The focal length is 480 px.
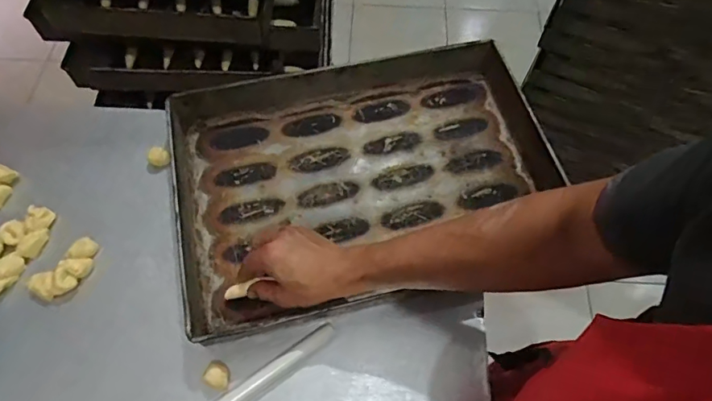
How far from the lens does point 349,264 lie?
530mm

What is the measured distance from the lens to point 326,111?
29.61 inches

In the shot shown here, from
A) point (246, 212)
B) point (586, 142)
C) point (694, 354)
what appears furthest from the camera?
point (586, 142)

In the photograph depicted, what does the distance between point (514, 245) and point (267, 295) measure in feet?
0.935

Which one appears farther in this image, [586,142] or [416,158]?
[586,142]

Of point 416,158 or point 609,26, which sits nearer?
point 416,158

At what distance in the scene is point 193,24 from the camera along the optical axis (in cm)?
74.5

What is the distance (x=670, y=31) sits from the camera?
0.963m

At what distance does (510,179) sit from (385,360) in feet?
1.022

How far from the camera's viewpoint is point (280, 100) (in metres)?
0.738

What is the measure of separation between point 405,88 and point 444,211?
210 mm

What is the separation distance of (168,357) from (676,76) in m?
1.128

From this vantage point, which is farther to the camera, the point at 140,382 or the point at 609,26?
the point at 609,26

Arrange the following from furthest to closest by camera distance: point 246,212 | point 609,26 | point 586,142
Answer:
point 586,142 > point 609,26 > point 246,212

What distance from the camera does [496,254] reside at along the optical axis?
1.507 feet

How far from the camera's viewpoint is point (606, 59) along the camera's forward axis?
1077 millimetres

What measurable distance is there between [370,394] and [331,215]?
0.239m

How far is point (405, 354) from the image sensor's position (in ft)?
1.940

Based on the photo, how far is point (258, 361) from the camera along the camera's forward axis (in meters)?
0.585

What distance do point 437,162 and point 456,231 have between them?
24.1 centimetres

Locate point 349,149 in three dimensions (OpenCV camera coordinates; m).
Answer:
(-0.010, -0.077, 0.725)

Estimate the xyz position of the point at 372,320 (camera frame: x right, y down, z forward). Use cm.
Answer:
(2.1, 15.0, 60.5)

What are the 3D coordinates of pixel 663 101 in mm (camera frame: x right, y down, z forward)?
(709, -228, 1113)
